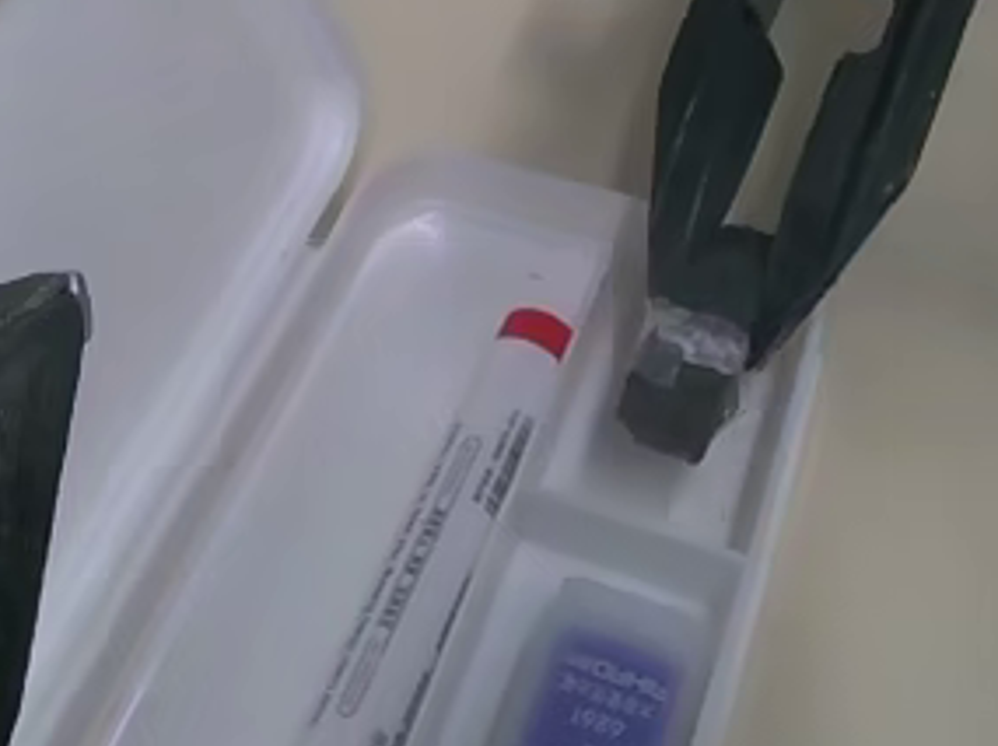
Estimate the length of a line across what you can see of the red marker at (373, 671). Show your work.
True size ≈ 1.3 cm
Edges: (340, 658), (421, 692)
Apparent size = √((421 - 340)² + (692 - 658)²) = 88 px
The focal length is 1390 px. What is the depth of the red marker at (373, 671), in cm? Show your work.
Depth = focal length × true size / apparent size = 1390 × 1.3 / 88 = 20.5 cm
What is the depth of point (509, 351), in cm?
24.1
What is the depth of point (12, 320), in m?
0.09
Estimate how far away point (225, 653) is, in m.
0.21
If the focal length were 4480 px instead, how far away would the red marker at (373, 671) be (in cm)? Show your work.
Depth = focal length × true size / apparent size = 4480 × 1.3 / 88 = 66.2 cm
